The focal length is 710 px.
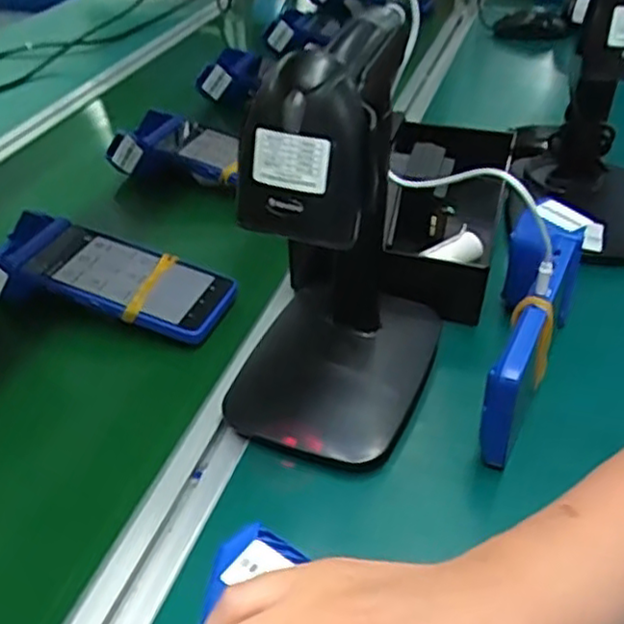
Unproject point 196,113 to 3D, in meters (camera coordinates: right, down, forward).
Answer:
(-0.160, -0.275, 0.991)

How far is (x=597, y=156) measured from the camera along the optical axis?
0.74 m

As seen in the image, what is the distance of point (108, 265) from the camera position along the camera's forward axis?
1.908 feet

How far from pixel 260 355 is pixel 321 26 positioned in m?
0.72

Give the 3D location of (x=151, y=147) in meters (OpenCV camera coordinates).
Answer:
(-0.168, -0.172, 0.747)

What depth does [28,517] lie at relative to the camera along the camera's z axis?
2.770 feet

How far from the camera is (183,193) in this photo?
2.503 feet

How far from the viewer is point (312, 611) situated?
22.4 cm

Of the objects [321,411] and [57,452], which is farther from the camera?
[57,452]

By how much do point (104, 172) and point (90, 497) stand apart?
15.43 inches

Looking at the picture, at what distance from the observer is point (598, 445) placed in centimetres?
87.8

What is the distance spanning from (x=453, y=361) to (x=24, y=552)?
0.61 meters

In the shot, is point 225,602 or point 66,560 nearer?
point 225,602

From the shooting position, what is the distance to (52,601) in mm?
857

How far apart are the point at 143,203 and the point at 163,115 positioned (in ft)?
0.33

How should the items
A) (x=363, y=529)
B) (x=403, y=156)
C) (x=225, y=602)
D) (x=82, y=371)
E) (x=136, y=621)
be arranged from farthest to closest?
(x=82, y=371), (x=403, y=156), (x=363, y=529), (x=136, y=621), (x=225, y=602)

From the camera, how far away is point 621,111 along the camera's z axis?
0.67 m

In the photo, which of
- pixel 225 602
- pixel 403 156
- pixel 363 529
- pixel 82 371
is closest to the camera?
pixel 225 602

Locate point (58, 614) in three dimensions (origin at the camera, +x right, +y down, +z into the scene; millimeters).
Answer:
(-316, 377, 856)

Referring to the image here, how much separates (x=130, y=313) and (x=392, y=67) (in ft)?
0.89

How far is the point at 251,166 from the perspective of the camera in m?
0.35

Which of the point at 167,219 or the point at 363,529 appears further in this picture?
the point at 167,219

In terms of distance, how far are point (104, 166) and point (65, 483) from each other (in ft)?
1.25
